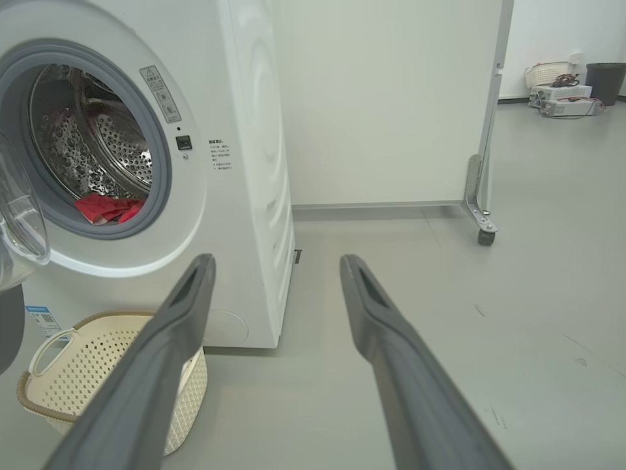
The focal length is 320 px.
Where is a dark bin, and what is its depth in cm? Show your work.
Position in the image: (607, 81)
Edges: (602, 106), (609, 62)
Apparent span = sqrt((609 - 602)^2 + (106 - 62)^2) = 45 px
True span ≈ 32.1 cm
Distance from the camera = focal length * true span / apparent span = 320 * 32.1 / 45 = 228.3 cm
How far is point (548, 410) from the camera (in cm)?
54.9
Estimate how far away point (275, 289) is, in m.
0.702
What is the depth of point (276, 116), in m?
0.784
